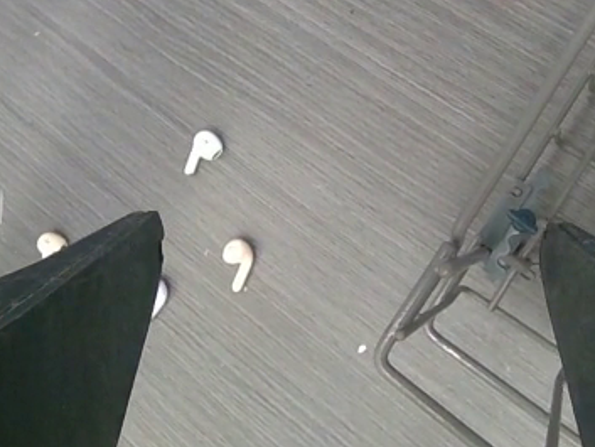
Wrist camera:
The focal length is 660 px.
farther from camera: pixel (204, 26) than pixel (543, 392)? Return JSON.
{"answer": true}

i need the depth for pixel (4, 129)
In millimeters, please. Return JSON.
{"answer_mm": 484}

Identify whichever of pixel (518, 24) and pixel (128, 437) lies farther from the camera. Return JSON.
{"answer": "pixel (128, 437)"}

depth of pixel (573, 247)
In millimeters, please. Return JSON.
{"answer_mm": 124}

